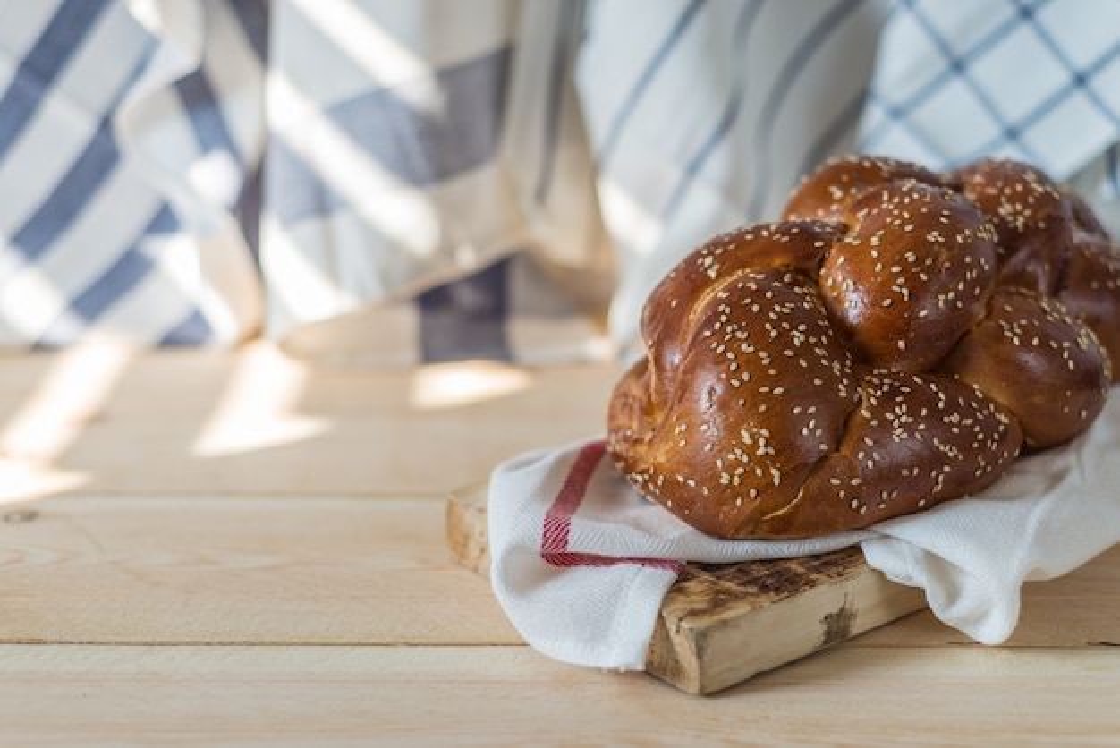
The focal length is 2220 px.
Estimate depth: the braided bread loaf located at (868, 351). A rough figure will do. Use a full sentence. The depth at the braided bread loaf located at (868, 351) is 0.87 metres.
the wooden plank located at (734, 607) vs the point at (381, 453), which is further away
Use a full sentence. Of the wooden plank located at (734, 607) and the point at (381, 453), the one sitting further away is the point at (381, 453).
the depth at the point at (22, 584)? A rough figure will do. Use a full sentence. Looking through the camera, the point at (22, 584) is about 0.91 metres away.
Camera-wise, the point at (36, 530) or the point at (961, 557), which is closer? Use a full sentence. Of the point at (36, 530) and the point at (961, 557), the one in front from the camera's view is the point at (961, 557).
